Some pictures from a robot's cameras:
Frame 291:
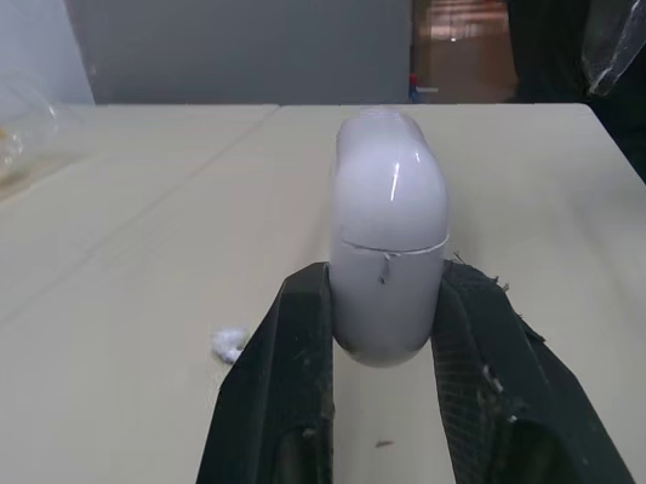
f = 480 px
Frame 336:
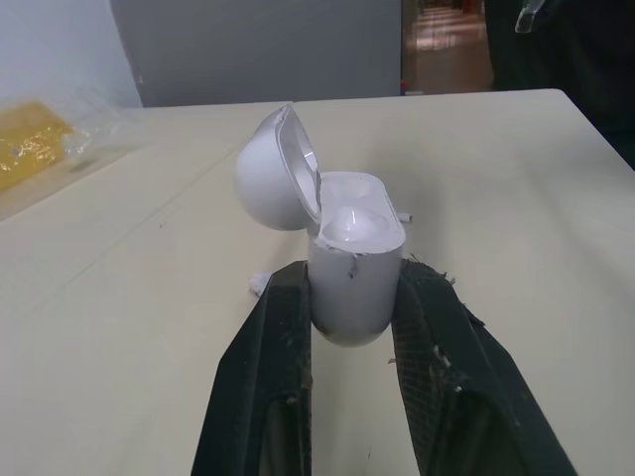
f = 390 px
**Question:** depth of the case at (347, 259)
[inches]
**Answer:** 3.0 in or so.

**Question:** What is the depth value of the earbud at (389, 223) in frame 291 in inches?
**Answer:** That's 3.0 in.

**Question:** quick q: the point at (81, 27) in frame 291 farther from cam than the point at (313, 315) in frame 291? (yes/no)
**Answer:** yes

